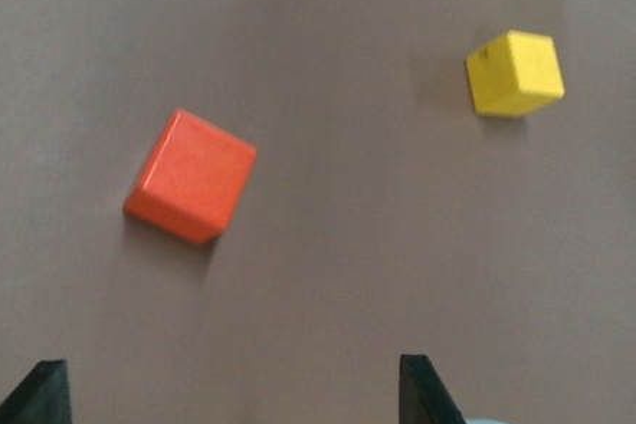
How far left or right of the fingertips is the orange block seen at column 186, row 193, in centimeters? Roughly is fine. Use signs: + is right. -3
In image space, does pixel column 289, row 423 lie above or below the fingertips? below
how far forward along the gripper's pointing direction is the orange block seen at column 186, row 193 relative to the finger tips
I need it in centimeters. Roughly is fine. 13
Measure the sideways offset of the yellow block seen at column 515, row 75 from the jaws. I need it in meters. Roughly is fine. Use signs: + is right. 0.19
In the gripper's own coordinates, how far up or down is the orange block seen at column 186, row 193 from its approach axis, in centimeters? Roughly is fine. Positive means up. 3
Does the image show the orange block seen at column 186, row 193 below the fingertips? no
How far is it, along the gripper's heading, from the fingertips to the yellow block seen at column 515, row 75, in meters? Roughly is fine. 0.26
